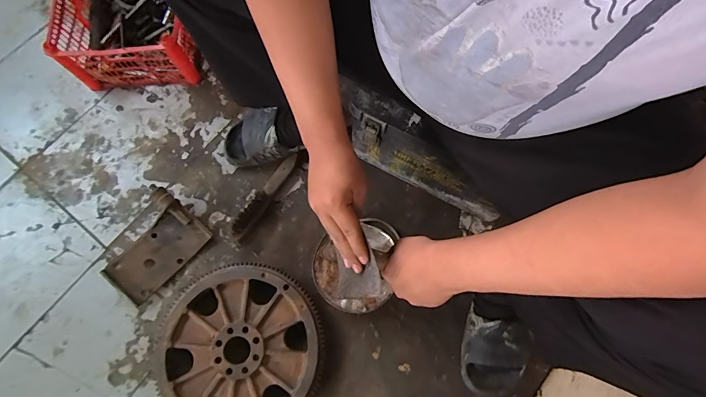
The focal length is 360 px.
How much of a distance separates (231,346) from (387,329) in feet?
0.980

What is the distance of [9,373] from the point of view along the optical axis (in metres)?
0.691

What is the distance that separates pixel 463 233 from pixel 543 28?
23.82 inches

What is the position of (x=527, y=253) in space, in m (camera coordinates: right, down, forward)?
(0.158, 0.050, 0.329)

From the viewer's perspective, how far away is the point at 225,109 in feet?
2.857

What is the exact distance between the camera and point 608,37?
19.9 cm

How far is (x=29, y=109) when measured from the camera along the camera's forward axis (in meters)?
0.854

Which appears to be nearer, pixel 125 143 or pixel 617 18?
pixel 617 18

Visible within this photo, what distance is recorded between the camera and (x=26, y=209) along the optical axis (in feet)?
2.573

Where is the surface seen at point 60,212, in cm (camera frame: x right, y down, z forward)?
(-62.4, 3.0, 79.0)

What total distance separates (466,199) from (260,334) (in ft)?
1.579

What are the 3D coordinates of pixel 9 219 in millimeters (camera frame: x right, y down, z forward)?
(-721, 43, 778)

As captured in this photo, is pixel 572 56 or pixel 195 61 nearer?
pixel 572 56

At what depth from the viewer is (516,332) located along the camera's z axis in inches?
25.91

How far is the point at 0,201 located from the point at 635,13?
1086mm

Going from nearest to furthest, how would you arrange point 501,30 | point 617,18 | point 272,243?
point 617,18
point 501,30
point 272,243

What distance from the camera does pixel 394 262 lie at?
0.483m

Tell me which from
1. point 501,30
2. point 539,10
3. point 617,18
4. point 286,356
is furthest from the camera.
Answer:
point 286,356

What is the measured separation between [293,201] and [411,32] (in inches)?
21.21

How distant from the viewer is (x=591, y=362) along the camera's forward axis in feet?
1.586

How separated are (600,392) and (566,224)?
0.613m

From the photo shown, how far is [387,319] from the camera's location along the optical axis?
743 millimetres

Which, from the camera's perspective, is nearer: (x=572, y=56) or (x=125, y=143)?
(x=572, y=56)
